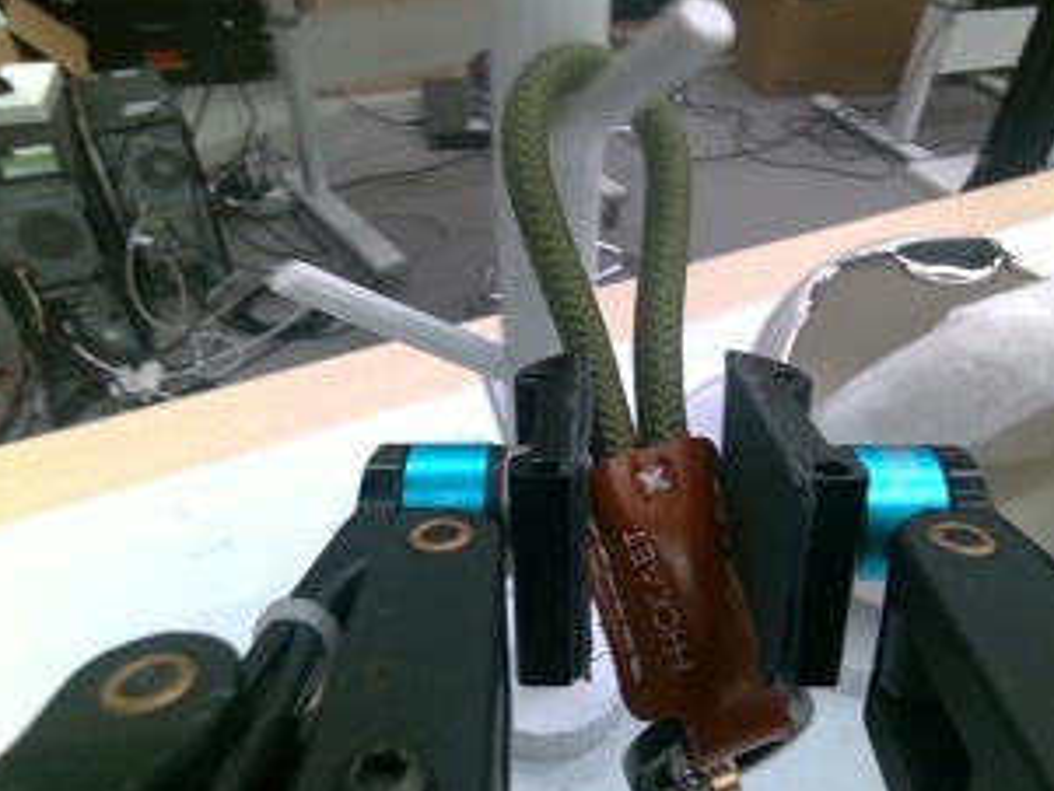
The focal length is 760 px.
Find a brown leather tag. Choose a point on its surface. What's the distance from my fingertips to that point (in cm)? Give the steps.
Where the fingertips would meet: pixel (653, 463), depth ~ 11.4 cm
Brown leather tag: pixel (667, 596), depth ~ 9.5 cm
Forward = object depth - fingertip depth = 9.5 - 11.4 = -1.9 cm
Right of the fingertips ~ 0.0 cm
Down from the fingertips ~ 1.5 cm
Straight-line distance = sqrt(forward**2 + right**2 + down**2) = sqrt((-1.9)**2 + 0.0**2 + 1.5**2) = 2.4 cm
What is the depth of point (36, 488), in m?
0.31
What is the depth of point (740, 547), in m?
0.10
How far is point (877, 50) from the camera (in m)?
2.54
